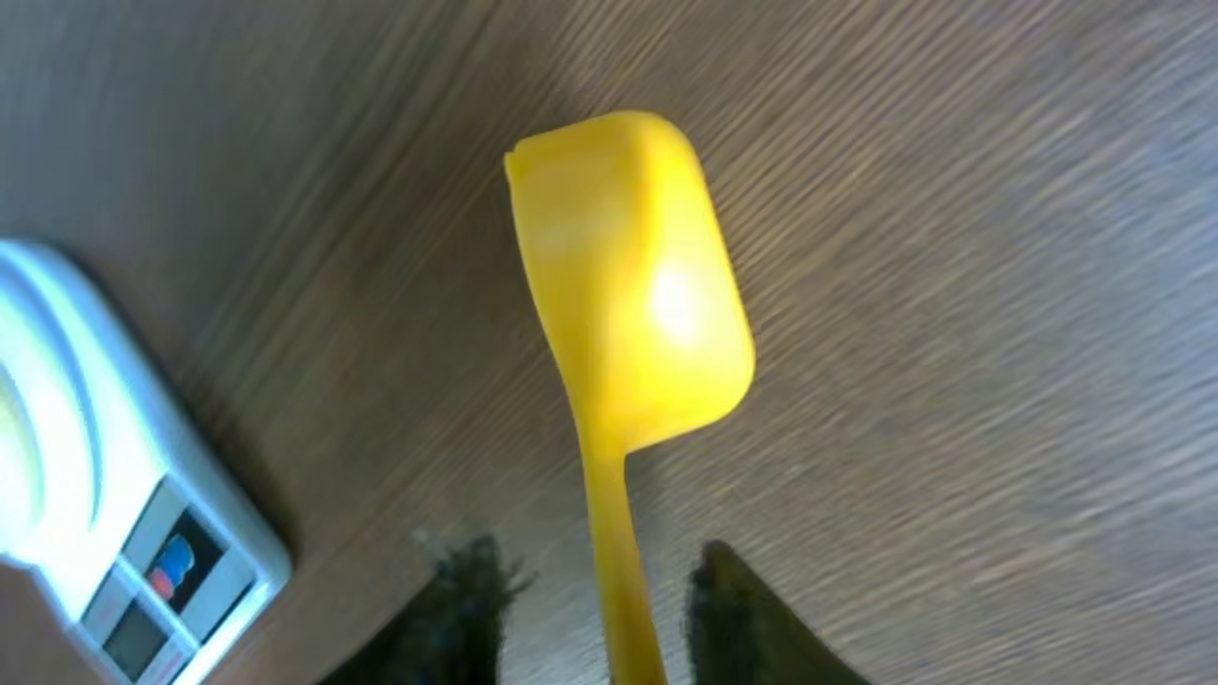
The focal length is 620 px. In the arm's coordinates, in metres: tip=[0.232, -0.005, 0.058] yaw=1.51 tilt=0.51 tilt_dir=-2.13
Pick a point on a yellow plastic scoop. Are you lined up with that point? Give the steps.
Yellow plastic scoop: pixel (632, 284)
Where the gripper would land: (726, 433)
Offset right in the picture ≈ -0.009 m
Offset up in the picture ≈ 0.040 m
Picture right, in the arm's axes = (cos(yaw), sin(yaw)) = (cos(1.51), sin(1.51)) = (0.061, 0.998)
Picture up, in the arm's axes = (-sin(yaw), cos(yaw)) = (-0.998, 0.061)
Move = offset right × picture right + offset up × picture up = -0.009 × (0.061, 0.998) + 0.040 × (-0.998, 0.061) = (-0.040, -0.007) m
Goal = tip + move = (0.232, -0.005) + (-0.040, -0.007) = (0.192, -0.012) m
Distance to move = √((-0.040)² + (-0.007)²) = 0.041 m
Lined up (within 0.02 m)? 0.041 ≥ 0.02, so no
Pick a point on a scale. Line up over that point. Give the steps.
Scale: pixel (141, 539)
Where the gripper would land: (726, 433)
Offset right in the picture ≈ -0.242 m
Offset up in the picture ≈ -0.081 m
Picture right, in the arm's axes = (cos(yaw), sin(yaw)) = (cos(1.51), sin(1.51)) = (0.061, 0.998)
Picture up, in the arm's axes = (-sin(yaw), cos(yaw)) = (-0.998, 0.061)
Move = offset right × picture right + offset up × picture up = -0.242 × (0.061, 0.998) + (-0.081) × (-0.998, 0.061) = (0.066, -0.246) m
Goal = tip + move = (0.232, -0.005) + (0.066, -0.246) = (0.298, -0.251) m
Distance to move = √(0.066² + (-0.246)²) = 0.255 m
Lined up before moving (within 0.02 m)? 0.255 ≥ 0.02, so no
